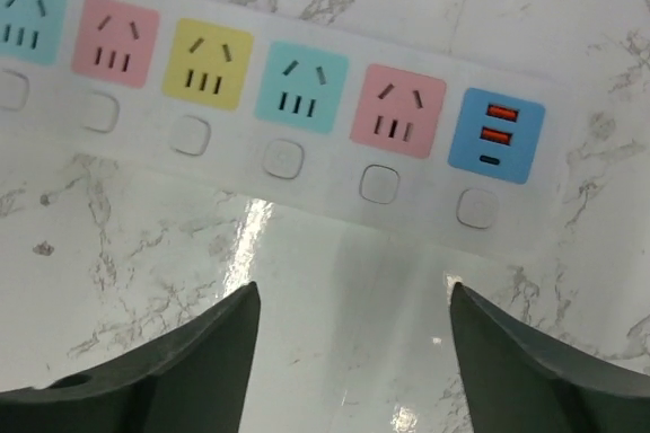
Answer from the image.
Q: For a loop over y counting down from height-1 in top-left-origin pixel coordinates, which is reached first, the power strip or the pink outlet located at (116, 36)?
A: The power strip.
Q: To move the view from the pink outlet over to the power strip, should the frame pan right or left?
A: Right.
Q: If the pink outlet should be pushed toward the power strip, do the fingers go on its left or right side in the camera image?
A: Left.
